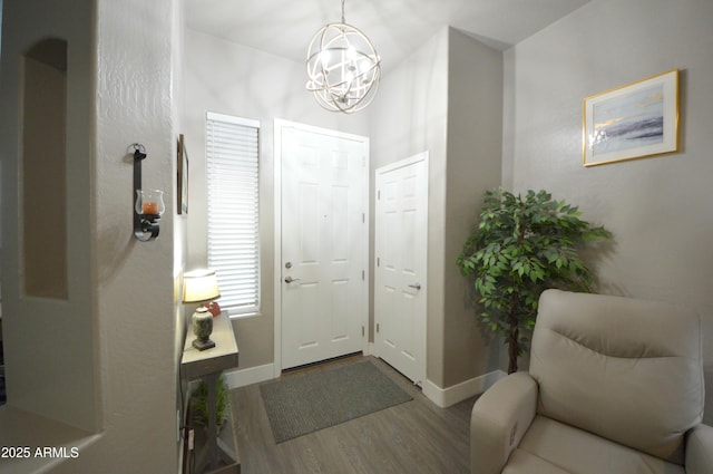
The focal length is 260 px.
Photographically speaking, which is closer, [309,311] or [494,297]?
[494,297]

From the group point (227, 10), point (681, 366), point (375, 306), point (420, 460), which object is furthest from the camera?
point (375, 306)

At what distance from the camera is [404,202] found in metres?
2.64

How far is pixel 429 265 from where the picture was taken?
235 cm

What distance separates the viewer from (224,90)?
93.4 inches

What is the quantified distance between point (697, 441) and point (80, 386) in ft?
7.50

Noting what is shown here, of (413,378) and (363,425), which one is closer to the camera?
(363,425)

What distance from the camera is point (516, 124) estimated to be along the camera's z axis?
7.85 ft

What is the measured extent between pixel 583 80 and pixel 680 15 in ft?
1.60

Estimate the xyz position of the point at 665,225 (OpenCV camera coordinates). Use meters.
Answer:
(1.89, -0.07, 1.61)

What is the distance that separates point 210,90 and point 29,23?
4.97ft

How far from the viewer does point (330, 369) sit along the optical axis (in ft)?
8.91

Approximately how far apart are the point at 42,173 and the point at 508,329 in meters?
2.84

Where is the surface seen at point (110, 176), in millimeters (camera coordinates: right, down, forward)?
(-848, -208, 910)

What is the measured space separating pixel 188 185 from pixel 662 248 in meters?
3.37

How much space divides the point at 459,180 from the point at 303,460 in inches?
91.3

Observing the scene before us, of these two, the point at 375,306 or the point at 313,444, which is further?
the point at 375,306

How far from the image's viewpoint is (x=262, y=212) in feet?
8.28

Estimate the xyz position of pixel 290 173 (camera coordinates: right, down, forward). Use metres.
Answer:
(-0.66, -0.63, 2.64)

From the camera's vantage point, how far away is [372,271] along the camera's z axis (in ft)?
10.1

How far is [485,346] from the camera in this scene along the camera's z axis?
245 centimetres

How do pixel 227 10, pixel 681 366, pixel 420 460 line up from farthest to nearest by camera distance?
pixel 227 10, pixel 420 460, pixel 681 366

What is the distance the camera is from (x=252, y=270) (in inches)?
101
